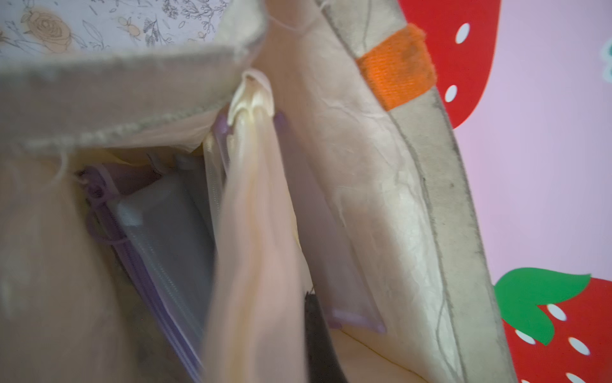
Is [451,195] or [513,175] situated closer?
[451,195]

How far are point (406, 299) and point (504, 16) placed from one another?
9.56 inches

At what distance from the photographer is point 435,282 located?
166mm

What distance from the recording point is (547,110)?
0.593 feet

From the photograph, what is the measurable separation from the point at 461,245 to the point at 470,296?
35 mm

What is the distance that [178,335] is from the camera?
0.408 feet

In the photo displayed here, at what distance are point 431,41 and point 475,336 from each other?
0.255m

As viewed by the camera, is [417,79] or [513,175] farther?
[513,175]

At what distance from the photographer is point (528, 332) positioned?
0.225m

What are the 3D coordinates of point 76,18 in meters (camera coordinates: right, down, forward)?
(-0.224, -0.156, 0.212)

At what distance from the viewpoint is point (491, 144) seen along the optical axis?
0.211 m

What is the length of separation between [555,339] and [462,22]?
11.91 inches

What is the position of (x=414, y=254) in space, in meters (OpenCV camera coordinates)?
(0.091, 0.050, 0.173)

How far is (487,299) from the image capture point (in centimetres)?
15.1

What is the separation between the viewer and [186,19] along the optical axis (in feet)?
0.923

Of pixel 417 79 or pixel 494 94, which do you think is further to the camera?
pixel 494 94

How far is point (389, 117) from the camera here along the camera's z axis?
5.65 inches
